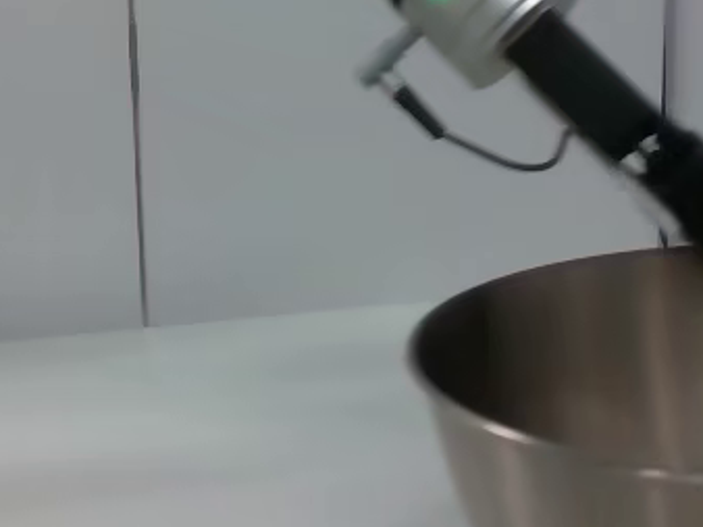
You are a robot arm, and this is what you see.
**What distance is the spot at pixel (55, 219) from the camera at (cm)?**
About 84 cm from the camera.

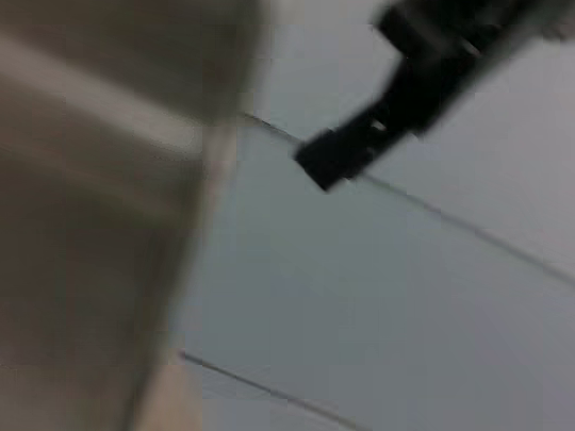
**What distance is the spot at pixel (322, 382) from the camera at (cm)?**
About 60 cm from the camera.

